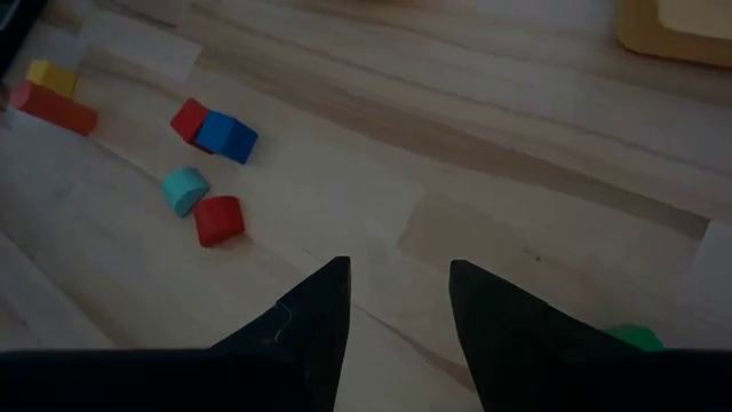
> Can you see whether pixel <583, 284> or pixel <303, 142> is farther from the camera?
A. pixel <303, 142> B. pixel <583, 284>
A
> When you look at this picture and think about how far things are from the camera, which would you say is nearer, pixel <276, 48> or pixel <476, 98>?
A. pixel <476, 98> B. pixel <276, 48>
A
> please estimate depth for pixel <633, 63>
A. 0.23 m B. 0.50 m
A
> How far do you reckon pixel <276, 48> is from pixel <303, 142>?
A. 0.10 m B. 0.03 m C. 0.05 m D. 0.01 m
A
